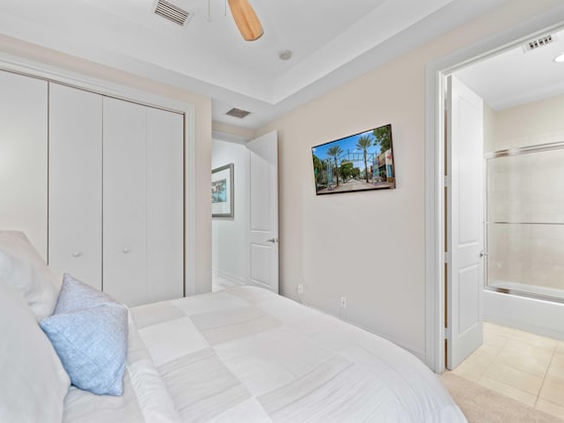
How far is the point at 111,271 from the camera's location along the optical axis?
233cm

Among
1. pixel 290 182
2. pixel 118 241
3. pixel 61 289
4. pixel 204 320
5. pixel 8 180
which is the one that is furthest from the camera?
pixel 290 182

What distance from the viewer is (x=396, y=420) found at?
821 millimetres

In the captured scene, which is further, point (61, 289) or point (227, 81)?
point (227, 81)

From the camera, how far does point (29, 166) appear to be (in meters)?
2.00

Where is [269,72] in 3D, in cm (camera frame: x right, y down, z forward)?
(-13, -146, 289)

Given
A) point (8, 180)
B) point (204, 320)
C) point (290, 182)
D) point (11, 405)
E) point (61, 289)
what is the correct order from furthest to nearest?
point (290, 182)
point (8, 180)
point (204, 320)
point (61, 289)
point (11, 405)

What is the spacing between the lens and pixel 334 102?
280 cm

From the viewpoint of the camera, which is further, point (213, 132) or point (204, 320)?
point (213, 132)

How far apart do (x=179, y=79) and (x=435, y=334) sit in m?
3.02

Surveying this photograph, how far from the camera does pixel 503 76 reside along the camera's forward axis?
2707 mm

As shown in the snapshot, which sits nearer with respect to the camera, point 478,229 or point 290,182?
point 478,229

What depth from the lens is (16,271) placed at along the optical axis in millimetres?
856

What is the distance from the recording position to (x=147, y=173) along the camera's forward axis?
2.51 m

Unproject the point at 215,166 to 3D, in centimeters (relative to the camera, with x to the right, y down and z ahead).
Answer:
(-129, -87, 532)

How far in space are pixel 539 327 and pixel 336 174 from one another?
2544 mm

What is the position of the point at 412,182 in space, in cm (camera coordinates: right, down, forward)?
(104, -23, 218)

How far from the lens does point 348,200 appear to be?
269cm

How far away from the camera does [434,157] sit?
2.02 metres

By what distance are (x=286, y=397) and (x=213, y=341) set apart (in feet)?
1.56

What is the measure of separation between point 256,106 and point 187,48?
36.6 inches

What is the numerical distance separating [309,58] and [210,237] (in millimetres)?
2033

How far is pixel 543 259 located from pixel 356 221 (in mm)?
2552
